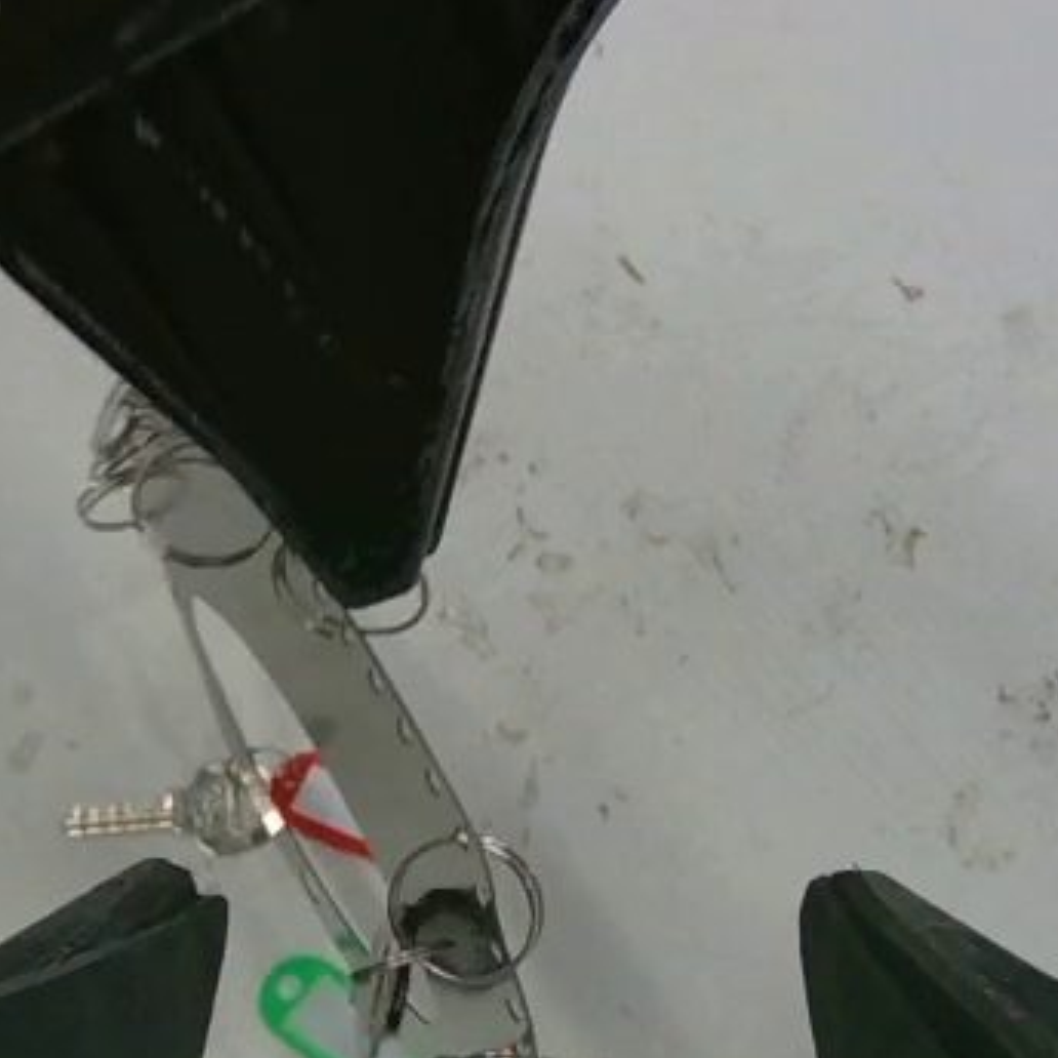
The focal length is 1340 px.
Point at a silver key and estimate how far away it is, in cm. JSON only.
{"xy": [219, 807], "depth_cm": 35.0}
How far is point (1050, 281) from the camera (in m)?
0.447
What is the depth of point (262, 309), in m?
0.155
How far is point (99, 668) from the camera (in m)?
0.363
